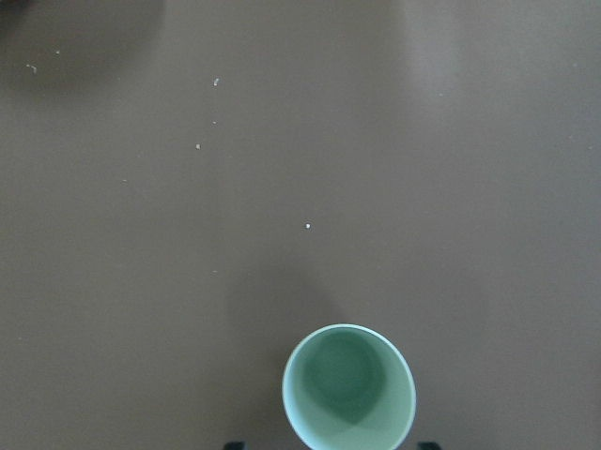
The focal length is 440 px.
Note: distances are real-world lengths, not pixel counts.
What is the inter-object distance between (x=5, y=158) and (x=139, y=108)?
12.3 centimetres

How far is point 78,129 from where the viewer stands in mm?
373

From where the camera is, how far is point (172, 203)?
0.359 m

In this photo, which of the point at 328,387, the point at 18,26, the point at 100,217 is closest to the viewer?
the point at 328,387

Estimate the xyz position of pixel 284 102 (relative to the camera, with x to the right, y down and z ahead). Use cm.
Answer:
(-1.4, -10.5, 36.8)

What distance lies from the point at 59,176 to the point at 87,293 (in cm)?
10.3

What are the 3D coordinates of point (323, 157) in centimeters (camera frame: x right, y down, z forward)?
(1.9, -5.8, 35.9)

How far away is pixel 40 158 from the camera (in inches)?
14.59

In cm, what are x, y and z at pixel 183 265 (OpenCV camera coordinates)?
(-9.4, 3.1, 35.1)

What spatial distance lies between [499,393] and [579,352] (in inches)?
2.69

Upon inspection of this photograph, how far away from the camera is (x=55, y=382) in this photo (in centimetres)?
34.1

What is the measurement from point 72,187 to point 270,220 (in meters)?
0.170

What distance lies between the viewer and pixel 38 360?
344mm

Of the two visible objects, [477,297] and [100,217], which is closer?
[477,297]

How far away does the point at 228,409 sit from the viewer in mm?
332

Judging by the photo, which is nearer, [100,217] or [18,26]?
[100,217]

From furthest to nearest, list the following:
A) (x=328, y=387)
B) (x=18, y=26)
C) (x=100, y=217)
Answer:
(x=18, y=26) → (x=100, y=217) → (x=328, y=387)

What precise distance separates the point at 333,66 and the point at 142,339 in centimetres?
27.4

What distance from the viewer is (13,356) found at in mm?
346

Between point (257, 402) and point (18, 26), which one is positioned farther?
point (18, 26)

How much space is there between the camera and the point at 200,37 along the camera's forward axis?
15.01 inches

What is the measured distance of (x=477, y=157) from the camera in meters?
0.353

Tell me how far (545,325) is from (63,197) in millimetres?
398
